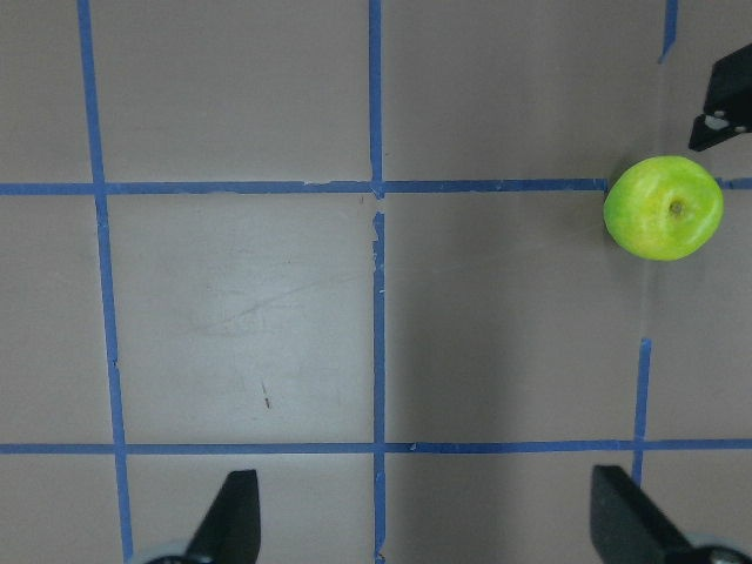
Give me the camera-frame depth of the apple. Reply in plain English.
Depth: 0.402 m.
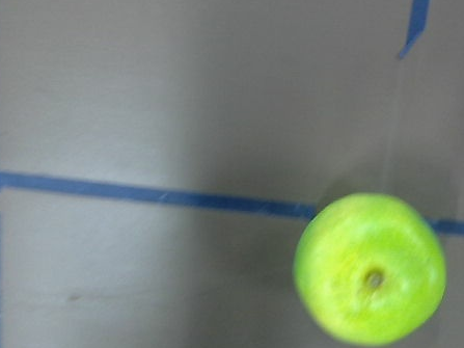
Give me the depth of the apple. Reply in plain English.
Depth: 0.237 m.
